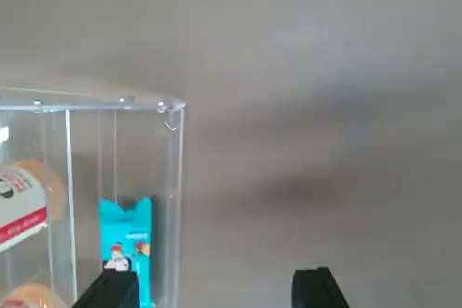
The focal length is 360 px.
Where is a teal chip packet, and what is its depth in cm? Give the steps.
Location: (127, 228)
Endpoints: (101, 256), (151, 255)
Size in pixels = sqrt((151 - 101)^2 + (256 - 255)^2) = 50 px
Real size ≈ 4.9 cm
Depth = focal length * real size / size in pixels = 360 * 4.9 / 50 = 35.3 cm
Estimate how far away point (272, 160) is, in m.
0.350
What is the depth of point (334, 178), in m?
0.343
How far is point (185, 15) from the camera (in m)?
0.331
